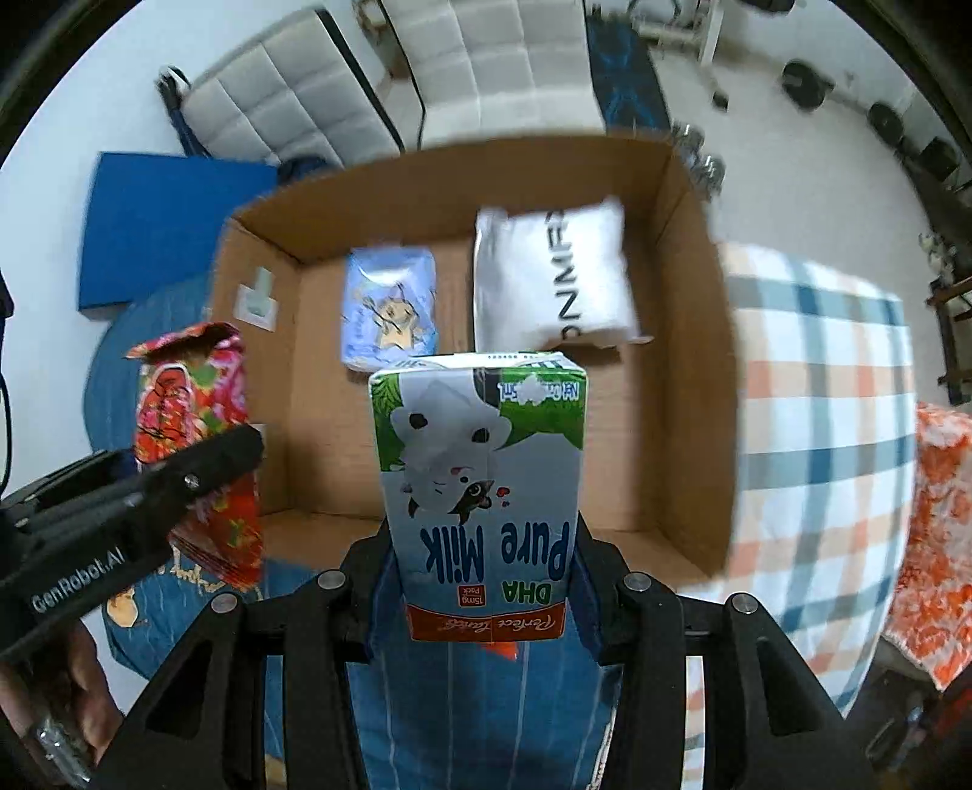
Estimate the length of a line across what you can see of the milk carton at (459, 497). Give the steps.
Physical size ≈ 4.4 cm
Edges: (384, 497), (578, 497)
Apparent size = 578 - 384 = 194 px
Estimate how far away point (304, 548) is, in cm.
21.1
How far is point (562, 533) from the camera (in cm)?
8.5
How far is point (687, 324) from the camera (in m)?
0.20
